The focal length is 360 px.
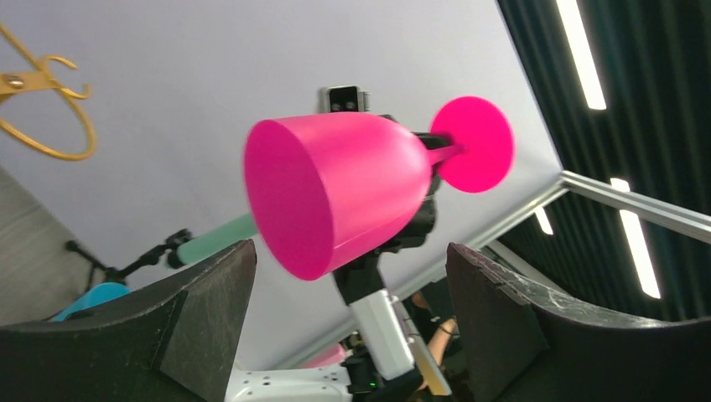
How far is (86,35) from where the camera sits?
1.965ft

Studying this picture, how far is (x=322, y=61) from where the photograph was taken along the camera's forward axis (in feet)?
2.290

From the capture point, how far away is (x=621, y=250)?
2.877 metres

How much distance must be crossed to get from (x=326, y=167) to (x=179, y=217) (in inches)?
26.54

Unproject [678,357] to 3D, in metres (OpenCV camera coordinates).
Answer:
(0.041, 0.020, 0.046)

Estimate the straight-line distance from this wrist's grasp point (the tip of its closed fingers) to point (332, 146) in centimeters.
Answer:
4.3

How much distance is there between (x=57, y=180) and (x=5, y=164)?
7.2 cm

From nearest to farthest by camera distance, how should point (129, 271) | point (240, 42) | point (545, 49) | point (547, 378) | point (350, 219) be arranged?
point (547, 378) < point (350, 219) < point (129, 271) < point (240, 42) < point (545, 49)

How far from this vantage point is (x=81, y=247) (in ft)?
2.081

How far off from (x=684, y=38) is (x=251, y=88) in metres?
1.987

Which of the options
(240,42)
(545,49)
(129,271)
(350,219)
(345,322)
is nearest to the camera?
(350,219)

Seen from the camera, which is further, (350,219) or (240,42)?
(240,42)

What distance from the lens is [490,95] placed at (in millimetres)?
797

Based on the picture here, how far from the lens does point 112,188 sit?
0.680m

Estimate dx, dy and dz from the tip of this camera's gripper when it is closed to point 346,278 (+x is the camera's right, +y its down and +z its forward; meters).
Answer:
(-0.008, 0.077, 0.304)

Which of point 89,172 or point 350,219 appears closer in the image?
point 350,219

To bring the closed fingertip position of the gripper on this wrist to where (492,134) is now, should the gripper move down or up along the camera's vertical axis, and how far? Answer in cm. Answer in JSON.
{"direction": "up", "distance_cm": 6.8}

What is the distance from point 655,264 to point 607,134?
3.800 feet

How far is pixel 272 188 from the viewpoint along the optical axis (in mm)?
174

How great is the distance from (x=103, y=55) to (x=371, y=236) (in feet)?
2.219

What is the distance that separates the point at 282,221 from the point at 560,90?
2.851 metres

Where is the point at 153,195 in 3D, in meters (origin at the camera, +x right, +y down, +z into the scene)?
(-0.393, -0.012, 0.701)

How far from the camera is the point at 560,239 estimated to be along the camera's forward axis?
3645mm

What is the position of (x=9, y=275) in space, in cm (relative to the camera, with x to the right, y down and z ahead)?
(-48.4, 10.3, 50.2)

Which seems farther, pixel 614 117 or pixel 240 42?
pixel 614 117

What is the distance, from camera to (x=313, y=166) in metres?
0.145

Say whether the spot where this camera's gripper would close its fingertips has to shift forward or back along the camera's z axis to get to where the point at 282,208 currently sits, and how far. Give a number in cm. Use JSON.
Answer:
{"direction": "forward", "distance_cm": 2.3}
